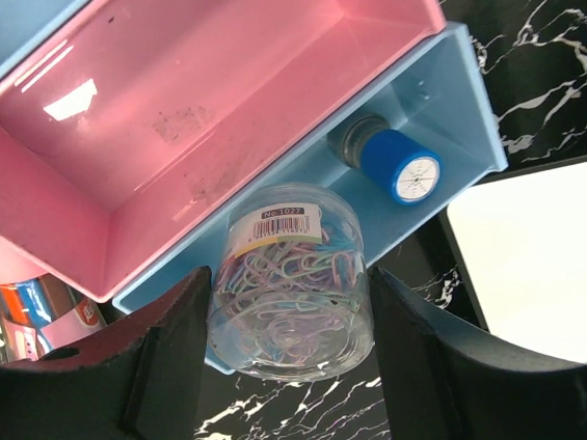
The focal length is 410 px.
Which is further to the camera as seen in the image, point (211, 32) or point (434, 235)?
point (434, 235)

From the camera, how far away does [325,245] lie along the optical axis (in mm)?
131

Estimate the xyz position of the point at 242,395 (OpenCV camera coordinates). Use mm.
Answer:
(-39, 137, 313)

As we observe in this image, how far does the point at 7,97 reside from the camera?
0.568ft

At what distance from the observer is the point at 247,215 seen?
146mm

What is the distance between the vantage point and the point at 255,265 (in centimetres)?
12.7

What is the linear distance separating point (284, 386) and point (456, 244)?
0.570 ft

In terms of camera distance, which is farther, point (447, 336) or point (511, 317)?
point (511, 317)

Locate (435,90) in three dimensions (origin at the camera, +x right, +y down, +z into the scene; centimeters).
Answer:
(6.6, -6.0, 18.7)

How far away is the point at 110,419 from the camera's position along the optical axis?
62mm

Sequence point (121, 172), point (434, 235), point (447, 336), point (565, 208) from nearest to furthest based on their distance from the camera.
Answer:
point (447, 336), point (121, 172), point (565, 208), point (434, 235)

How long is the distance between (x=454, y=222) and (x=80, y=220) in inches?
8.17

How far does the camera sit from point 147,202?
0.19m

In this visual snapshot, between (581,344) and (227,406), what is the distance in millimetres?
278

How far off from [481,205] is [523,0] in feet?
0.40

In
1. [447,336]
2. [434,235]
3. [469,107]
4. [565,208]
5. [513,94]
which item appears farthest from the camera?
[434,235]

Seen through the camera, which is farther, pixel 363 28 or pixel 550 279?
pixel 550 279

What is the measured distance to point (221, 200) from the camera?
155mm

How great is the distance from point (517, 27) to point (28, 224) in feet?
0.90

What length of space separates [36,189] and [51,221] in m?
0.02

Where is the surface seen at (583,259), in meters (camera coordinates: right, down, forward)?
(0.180, 0.025, 0.249)

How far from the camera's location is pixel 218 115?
0.21 m

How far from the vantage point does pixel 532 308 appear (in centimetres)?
29.3
